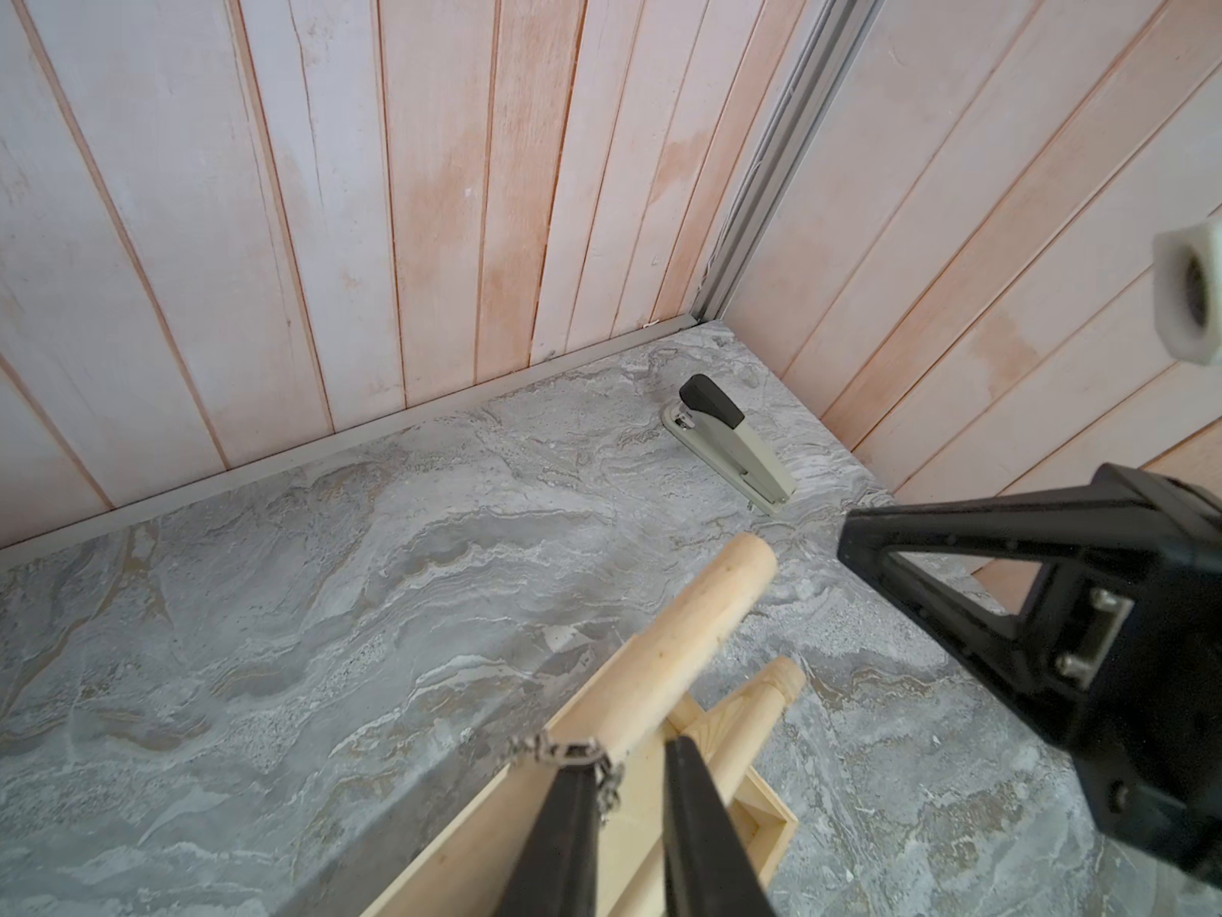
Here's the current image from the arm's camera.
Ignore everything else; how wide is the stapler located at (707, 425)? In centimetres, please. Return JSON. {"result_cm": 5.4}
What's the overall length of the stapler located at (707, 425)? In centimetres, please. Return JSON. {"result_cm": 14.2}
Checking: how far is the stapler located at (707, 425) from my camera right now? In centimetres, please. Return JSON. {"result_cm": 50.2}
